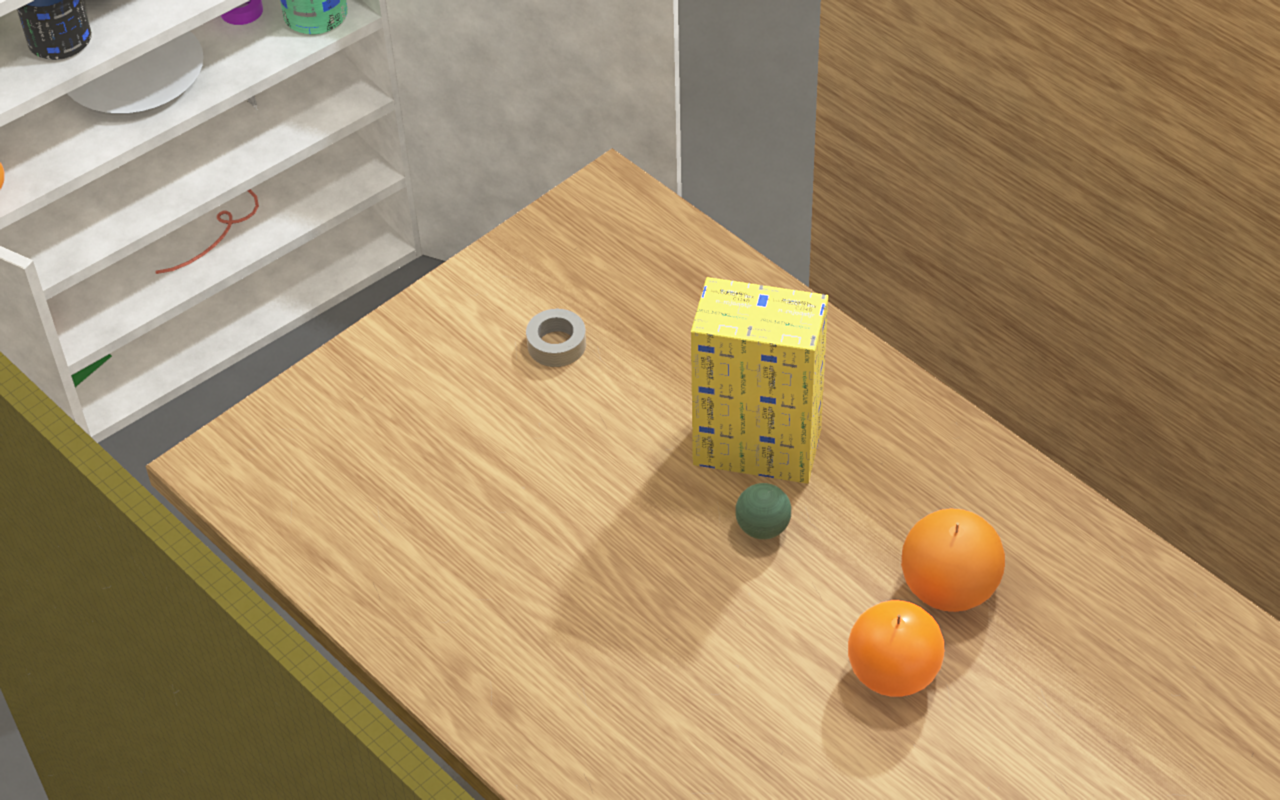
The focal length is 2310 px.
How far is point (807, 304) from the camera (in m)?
1.851
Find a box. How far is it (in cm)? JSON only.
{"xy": [758, 379], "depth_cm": 186.1}
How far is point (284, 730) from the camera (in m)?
1.372
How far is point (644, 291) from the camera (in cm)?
209.8
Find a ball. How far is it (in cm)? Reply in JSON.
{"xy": [763, 511], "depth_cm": 188.0}
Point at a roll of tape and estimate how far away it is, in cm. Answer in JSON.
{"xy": [556, 324], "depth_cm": 206.2}
